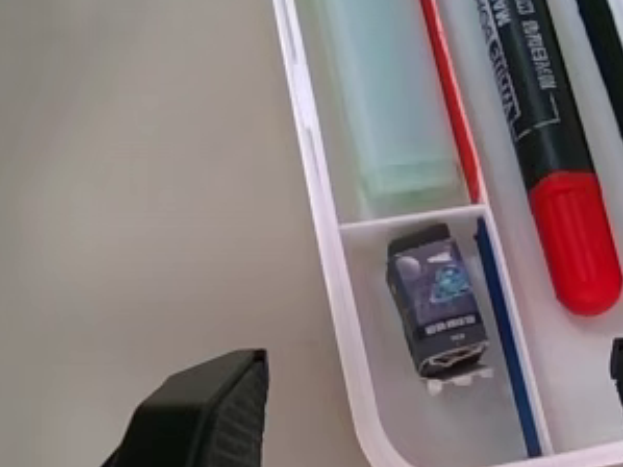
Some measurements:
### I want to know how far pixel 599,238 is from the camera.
Somewhere near 19 centimetres.

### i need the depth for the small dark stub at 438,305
I'd estimate 19 centimetres.

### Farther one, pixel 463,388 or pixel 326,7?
pixel 326,7

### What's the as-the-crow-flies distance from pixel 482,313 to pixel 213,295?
Around 7 centimetres, point to point.

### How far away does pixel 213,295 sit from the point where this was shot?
Somewhere near 20 centimetres.

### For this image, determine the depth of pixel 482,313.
Depth: 20 centimetres.

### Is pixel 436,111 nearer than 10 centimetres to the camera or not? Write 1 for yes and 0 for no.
0

